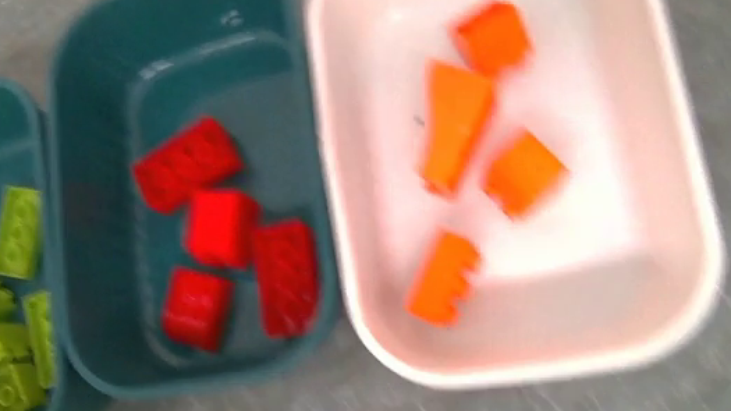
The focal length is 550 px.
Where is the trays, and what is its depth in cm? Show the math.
Position in the image: (531, 367)
Edge pixels: (328, 179), (696, 132)
Size in the image = √((696 - 328)² + (179 - 132)²) = 371 px
Physical size ≈ 16.5 cm
Depth = focal length · physical size / size in the image = 550 · 16.5 / 371 = 24.5 cm
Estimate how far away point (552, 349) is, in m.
0.27
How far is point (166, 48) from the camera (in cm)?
37.0
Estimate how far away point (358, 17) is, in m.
0.32
